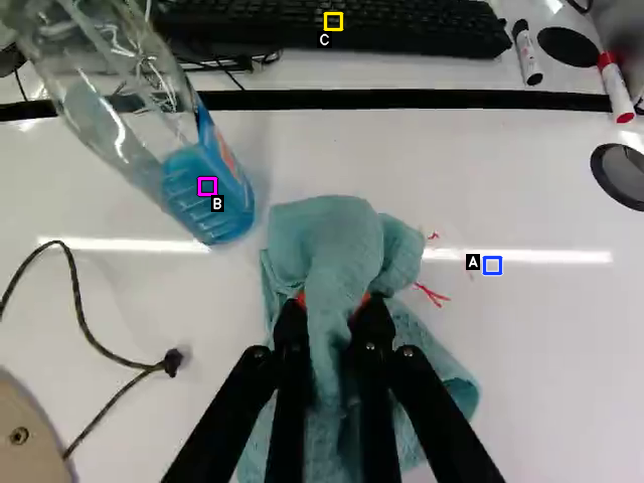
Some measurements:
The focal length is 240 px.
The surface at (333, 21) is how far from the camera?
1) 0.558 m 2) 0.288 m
2)
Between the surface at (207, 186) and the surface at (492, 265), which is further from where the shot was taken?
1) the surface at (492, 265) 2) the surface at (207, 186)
1)
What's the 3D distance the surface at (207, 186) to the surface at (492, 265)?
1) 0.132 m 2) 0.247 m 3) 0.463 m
2)
